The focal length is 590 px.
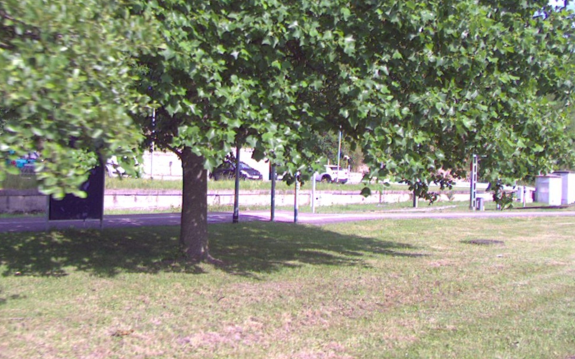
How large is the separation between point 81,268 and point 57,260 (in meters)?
0.98

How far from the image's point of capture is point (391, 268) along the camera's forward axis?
992cm

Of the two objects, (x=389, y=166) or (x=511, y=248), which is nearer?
(x=389, y=166)

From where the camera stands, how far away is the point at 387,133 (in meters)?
7.18

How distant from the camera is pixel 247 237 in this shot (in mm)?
13982

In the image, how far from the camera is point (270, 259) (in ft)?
34.9

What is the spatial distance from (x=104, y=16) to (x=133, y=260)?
24.2 ft

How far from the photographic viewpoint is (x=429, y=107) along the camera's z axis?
7.50 metres

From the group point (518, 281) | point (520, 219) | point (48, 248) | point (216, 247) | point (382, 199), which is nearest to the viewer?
point (518, 281)

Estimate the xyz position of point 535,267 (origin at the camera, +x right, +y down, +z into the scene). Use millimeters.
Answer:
(4029, 1390, 10426)

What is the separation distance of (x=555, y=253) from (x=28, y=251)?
10399mm

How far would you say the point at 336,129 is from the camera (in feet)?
30.6

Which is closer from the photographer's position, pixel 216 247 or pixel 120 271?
pixel 120 271

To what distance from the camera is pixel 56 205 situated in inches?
484

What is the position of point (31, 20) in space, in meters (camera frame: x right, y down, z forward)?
(-1.16, -0.70, 2.53)

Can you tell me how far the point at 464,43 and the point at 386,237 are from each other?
7.97 m

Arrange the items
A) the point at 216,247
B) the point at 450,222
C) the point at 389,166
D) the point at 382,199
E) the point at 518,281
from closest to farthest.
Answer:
1. the point at 389,166
2. the point at 518,281
3. the point at 216,247
4. the point at 450,222
5. the point at 382,199

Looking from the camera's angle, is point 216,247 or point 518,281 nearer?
point 518,281

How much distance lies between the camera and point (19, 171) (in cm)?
251

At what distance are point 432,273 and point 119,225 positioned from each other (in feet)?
25.2

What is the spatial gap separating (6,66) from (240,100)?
4.53 metres

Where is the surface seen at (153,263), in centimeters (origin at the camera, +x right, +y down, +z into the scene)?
(-229, 138, 975)

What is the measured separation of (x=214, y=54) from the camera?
7278mm
